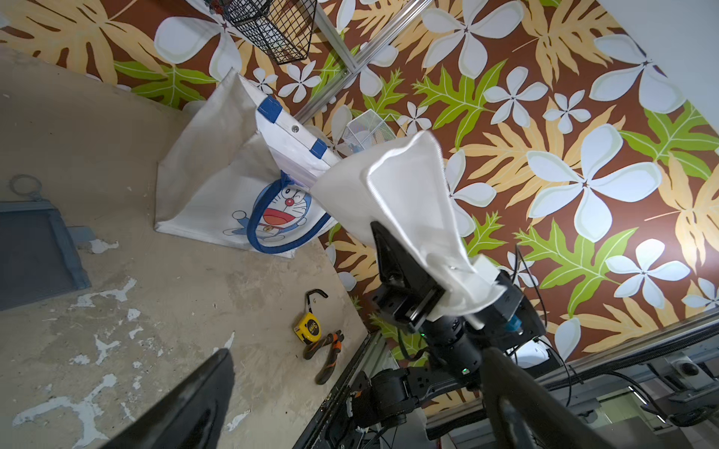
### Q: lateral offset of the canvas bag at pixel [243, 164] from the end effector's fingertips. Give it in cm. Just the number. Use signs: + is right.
-17.2

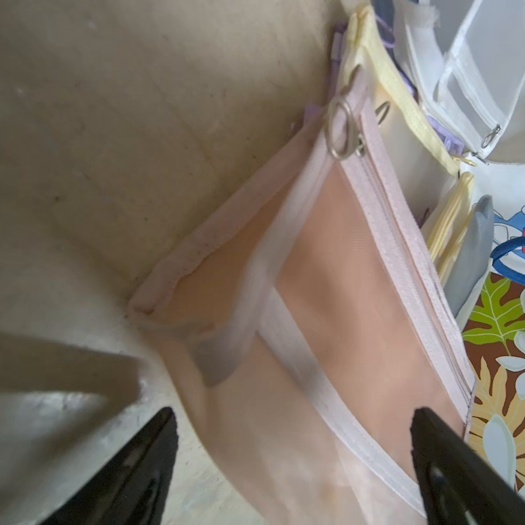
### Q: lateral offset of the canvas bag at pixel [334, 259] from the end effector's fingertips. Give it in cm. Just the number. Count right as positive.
+1.3

